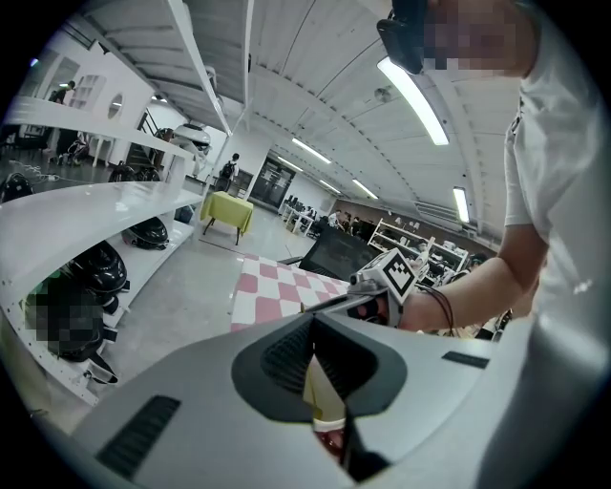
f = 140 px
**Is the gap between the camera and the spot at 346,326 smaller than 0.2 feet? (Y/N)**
N

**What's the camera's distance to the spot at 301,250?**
around 11.9 feet

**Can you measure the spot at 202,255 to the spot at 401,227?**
around 16.3 feet

